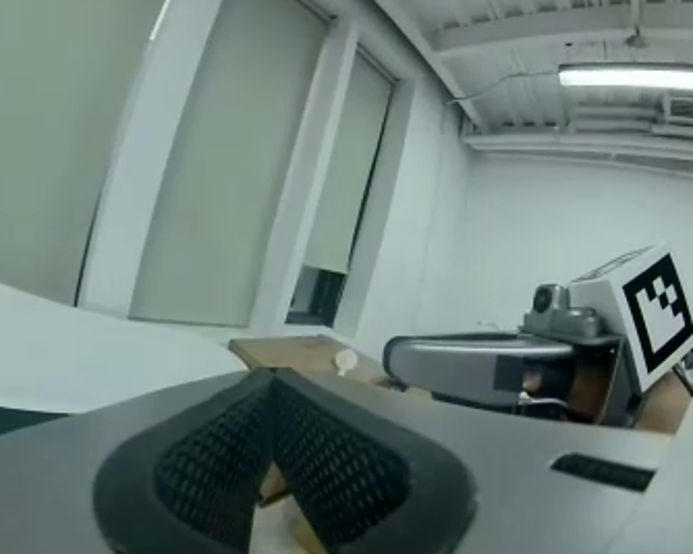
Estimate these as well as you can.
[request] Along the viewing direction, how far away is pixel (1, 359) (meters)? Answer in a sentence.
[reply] From where the picture was taken, pixel (1, 359) is about 0.688 meters away.
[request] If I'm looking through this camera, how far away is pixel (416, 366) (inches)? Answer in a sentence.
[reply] Relative to the camera, pixel (416, 366) sits at a depth of 6.9 inches.
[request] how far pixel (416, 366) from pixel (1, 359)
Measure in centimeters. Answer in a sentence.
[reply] In the real scene, pixel (416, 366) and pixel (1, 359) are separated by 132.8 centimeters, point to point.
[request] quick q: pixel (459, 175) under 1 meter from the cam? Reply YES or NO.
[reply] NO.
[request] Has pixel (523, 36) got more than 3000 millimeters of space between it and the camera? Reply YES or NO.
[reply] NO.
